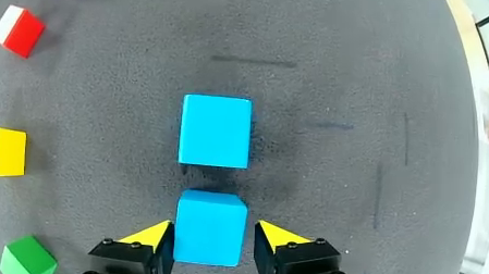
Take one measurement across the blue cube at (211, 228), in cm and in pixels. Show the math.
Actual size ≈ 3.1 cm
Opposite edges: (174, 224), (246, 232)
Size in pixels = √((246 − 174)² + (232 − 224)²) = 72 px
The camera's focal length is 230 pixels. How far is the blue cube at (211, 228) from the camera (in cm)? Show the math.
Distance from the camera = focal length × actual size / size in pixels = 230 × 3.1 / 72 = 9.9 cm
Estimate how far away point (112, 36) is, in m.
0.127
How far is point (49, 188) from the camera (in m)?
0.118
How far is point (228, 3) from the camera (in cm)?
13.3
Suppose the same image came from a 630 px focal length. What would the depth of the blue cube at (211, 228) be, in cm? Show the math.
Distance from the camera = focal length × actual size / size in pixels = 630 × 3.1 / 72 = 27.1 cm
